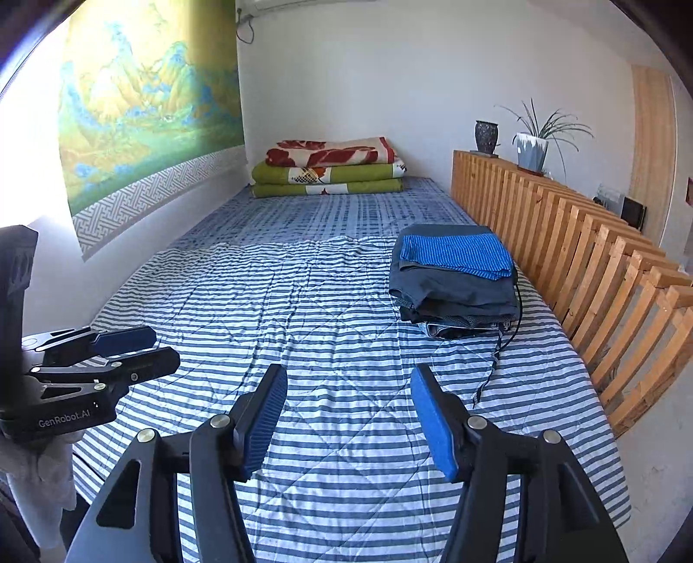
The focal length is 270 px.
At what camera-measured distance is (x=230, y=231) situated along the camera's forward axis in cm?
108.5

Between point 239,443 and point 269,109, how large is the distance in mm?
2052

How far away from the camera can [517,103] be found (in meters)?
1.313

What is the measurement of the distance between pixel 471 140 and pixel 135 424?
7.442ft

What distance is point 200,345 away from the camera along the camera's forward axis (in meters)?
0.526

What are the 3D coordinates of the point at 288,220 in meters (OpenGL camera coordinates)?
(-0.257, 0.353, -1.120)

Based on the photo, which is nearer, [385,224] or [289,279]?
[289,279]

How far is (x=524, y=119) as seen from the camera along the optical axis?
1.376 m

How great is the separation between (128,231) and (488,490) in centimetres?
118.5

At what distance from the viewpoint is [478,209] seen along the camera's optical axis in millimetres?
1038

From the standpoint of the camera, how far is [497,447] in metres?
0.067

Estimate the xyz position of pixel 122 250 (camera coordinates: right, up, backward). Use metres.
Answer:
(-0.859, 0.195, -0.741)

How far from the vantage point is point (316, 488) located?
0.985 feet

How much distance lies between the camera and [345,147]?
143.6 cm

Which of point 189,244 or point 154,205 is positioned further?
point 189,244

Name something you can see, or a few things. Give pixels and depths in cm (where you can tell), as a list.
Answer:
- potted plant (533, 147): 69.0 cm
- blue-and-white striped quilt (303, 311): 59.9 cm
- slatted wooden rail (585, 259)
- vase (485, 136): 101.7 cm

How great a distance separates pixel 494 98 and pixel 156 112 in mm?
2122

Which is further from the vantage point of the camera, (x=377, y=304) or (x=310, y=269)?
(x=310, y=269)
